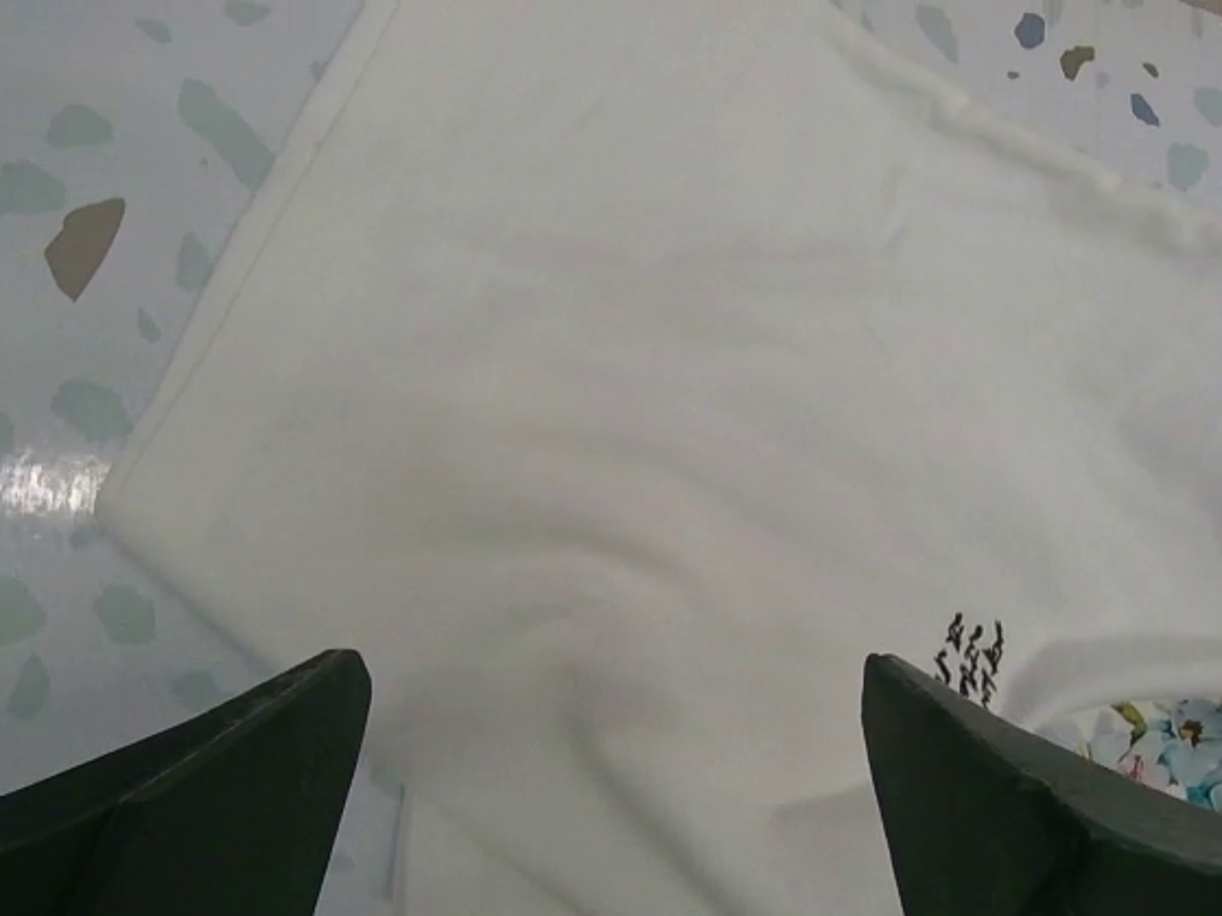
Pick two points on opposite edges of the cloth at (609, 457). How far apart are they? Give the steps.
Real size ≈ 29.8 cm
Edge pixels: (228, 254), (1080, 709)
Apparent size = sqrt((1080 - 228)^2 + (709 - 254)^2) = 966 px
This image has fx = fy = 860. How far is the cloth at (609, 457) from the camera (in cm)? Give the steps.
Distance from the camera = focal length * real size / apparent size = 860 * 29.8 / 966 = 26.5 cm
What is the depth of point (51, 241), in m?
0.20
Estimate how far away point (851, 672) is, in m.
0.27
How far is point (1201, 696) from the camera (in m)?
0.31
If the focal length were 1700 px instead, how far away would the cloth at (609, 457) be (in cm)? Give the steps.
Distance from the camera = focal length * real size / apparent size = 1700 * 29.8 / 966 = 52.4 cm
